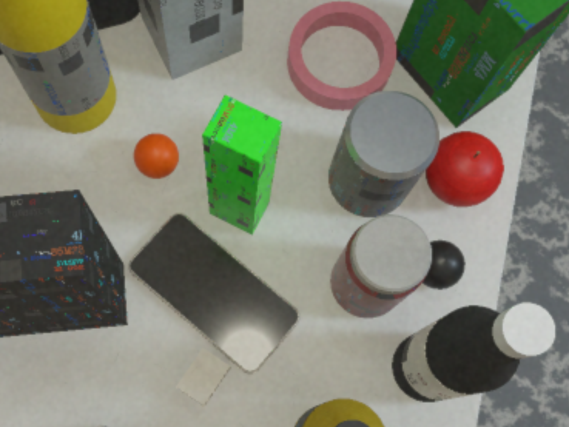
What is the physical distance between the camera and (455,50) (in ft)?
2.118

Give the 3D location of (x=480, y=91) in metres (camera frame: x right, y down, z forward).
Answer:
(0.162, -0.101, 0.652)

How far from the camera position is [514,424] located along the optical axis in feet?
4.703

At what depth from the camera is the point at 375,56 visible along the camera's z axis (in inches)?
29.08

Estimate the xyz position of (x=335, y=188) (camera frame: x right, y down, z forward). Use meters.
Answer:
(0.044, -0.021, 0.673)

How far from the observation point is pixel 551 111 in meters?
1.627

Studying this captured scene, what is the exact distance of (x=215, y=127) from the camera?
1.674ft

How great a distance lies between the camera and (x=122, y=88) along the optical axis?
28.03 inches

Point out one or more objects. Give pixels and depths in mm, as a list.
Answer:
- can (383, 153): 591 mm
- ball (444, 265): 639 mm
- box (239, 162): 524 mm

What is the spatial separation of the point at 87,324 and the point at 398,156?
0.287 m

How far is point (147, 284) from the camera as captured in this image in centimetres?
65.2

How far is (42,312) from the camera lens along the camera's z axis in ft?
1.799
